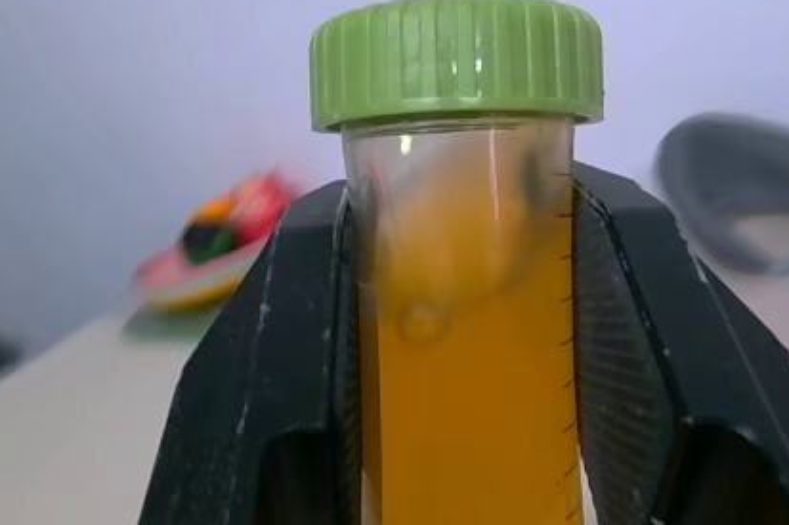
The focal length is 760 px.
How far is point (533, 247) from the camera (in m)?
0.08
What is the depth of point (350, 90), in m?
0.08
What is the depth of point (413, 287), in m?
0.08
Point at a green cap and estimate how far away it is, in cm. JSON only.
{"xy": [430, 54], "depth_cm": 7.6}
